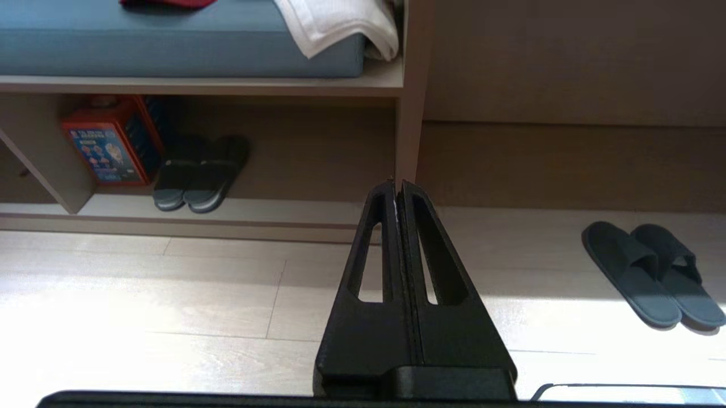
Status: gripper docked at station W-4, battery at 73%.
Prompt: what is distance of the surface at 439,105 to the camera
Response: 120.2 cm

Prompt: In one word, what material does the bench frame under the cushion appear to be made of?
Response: Wood

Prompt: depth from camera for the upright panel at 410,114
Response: 64.1 cm

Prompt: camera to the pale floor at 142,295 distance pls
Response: 82.9 cm

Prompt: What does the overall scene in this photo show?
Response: A black gripper points out over a pale floor in front of a wooden bench with a blue-grey cushion and an open compartment below. Dark slippers sit inside the compartment next to an orange-red package, and another pair lies on the floor to the right. A white cloth hangs over the end of the cushion.

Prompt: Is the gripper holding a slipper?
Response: No, it isn't.

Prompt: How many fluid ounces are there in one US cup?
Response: 8 fluid ounces

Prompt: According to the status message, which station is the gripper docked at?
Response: Station W-4

